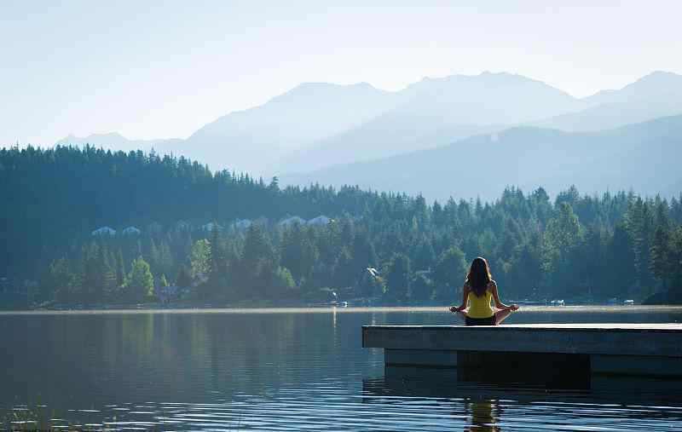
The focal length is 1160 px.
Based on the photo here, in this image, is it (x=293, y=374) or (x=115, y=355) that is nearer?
(x=293, y=374)

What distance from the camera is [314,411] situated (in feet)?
103

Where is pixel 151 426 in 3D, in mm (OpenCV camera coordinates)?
(-4743, 5266, 29125)

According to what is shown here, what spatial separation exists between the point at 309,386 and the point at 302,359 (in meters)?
14.5

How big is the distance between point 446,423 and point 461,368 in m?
11.7

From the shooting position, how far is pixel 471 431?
87.4 ft

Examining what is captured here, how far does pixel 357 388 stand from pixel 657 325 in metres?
10.8

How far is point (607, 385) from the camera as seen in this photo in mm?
35281

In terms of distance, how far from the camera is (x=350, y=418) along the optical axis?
2955 centimetres

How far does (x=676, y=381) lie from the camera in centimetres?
3497

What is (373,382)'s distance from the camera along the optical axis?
39.4m

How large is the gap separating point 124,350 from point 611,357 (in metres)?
34.3

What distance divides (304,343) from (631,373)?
3442 cm

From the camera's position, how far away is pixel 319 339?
74.4 m

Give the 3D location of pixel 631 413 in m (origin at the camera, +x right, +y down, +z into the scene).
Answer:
(7.24, 4.94, 29.06)

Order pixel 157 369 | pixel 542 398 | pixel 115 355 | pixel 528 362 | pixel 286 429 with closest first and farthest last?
1. pixel 286 429
2. pixel 542 398
3. pixel 528 362
4. pixel 157 369
5. pixel 115 355

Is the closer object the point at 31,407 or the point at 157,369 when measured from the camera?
the point at 31,407

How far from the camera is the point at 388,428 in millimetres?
27359

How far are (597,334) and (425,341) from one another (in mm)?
6600

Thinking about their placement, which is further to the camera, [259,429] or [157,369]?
[157,369]

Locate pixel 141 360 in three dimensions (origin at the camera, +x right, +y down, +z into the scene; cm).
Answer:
(-930, 674, 5419)

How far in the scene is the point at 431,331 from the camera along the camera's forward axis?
4038cm

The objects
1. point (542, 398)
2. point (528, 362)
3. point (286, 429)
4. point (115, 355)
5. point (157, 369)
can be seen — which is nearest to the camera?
point (286, 429)
